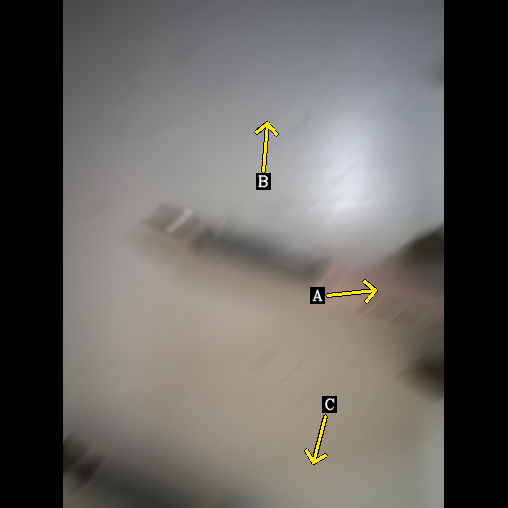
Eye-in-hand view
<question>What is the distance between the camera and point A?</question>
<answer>around 8 cm</answer>
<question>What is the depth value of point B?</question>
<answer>around 9 cm</answer>
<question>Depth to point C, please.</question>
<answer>around 8 cm</answer>
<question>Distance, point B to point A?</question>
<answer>around 5 cm</answer>
